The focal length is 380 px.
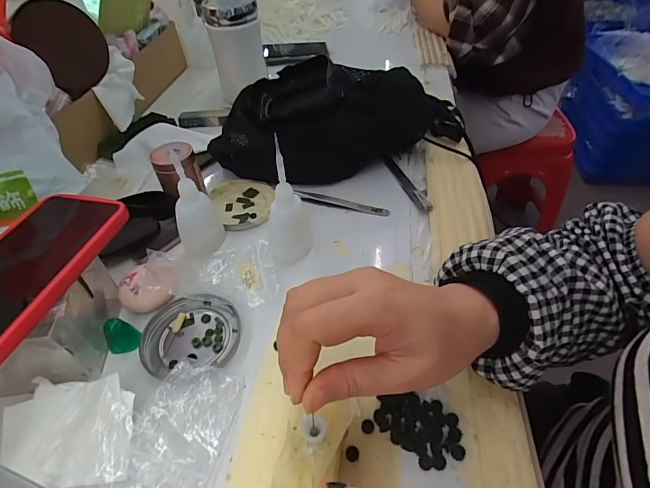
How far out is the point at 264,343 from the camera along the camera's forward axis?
31.6cm

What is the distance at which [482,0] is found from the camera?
69.2cm

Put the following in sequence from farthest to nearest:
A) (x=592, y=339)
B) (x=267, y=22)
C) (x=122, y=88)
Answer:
(x=267, y=22), (x=122, y=88), (x=592, y=339)

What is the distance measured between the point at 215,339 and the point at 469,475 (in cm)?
20.9

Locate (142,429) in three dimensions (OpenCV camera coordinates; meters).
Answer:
(-0.121, 0.123, 0.254)

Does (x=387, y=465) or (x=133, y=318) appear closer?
(x=387, y=465)

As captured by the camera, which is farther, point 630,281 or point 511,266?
point 630,281

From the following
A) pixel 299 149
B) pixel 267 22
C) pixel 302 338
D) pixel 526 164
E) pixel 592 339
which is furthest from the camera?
pixel 526 164

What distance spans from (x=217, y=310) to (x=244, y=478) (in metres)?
0.136

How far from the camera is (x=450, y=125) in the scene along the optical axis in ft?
1.609

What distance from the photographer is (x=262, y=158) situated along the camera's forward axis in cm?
43.1

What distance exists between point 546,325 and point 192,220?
302mm

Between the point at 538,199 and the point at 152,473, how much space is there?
64.27 inches

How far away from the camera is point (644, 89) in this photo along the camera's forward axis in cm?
143.4

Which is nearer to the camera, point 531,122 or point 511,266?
point 511,266

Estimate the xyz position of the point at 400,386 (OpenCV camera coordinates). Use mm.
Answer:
(40, 75, 203)

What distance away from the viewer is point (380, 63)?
2.860 ft

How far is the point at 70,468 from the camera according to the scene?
253 millimetres

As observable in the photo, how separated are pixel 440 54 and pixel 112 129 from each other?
56.9 centimetres

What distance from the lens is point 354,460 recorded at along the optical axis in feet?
0.825

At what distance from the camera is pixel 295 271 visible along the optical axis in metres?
0.364

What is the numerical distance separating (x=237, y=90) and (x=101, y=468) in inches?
23.18

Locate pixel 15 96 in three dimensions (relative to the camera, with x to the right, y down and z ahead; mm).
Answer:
(-310, -147, 383)
